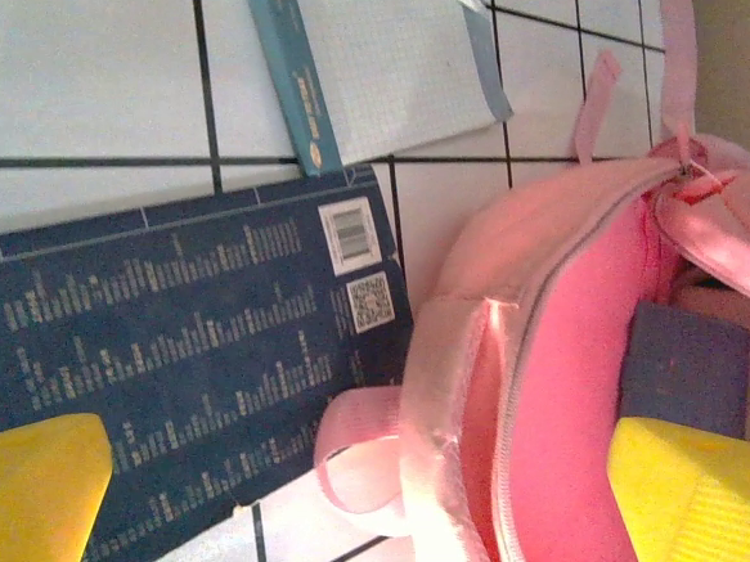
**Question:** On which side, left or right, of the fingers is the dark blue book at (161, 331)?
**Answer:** Left

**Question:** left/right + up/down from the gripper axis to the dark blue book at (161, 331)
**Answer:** Left by 3.0 in and down by 1.6 in

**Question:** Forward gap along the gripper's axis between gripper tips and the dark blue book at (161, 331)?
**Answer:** Around 3.7 in

